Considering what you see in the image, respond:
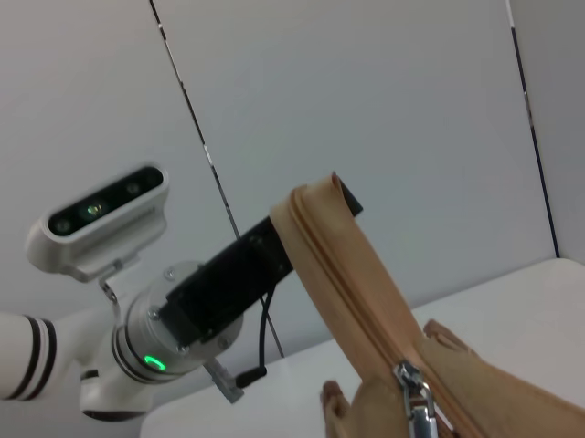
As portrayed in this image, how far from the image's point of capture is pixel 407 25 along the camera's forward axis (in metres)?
0.650

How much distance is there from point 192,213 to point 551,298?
17.14 inches

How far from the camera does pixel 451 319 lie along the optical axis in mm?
675

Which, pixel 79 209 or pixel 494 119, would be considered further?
pixel 494 119

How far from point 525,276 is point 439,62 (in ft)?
0.960

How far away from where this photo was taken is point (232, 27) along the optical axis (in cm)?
62.6

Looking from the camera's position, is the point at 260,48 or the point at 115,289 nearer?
the point at 115,289

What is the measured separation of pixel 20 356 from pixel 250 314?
36.9 cm

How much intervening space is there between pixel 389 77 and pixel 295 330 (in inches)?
13.64

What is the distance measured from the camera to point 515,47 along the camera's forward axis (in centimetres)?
66.9

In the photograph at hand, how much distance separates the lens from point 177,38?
0.622 meters

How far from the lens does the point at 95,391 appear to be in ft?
1.190

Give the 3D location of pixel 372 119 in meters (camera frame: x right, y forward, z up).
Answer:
(0.090, 0.673, 0.122)

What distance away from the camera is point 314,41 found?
0.641 m

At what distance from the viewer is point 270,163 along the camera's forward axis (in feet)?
2.204

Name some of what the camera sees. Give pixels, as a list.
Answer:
- tape (339, 265)
- slider (412, 388)

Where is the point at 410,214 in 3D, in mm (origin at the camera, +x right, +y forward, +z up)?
(144, 709, 7)
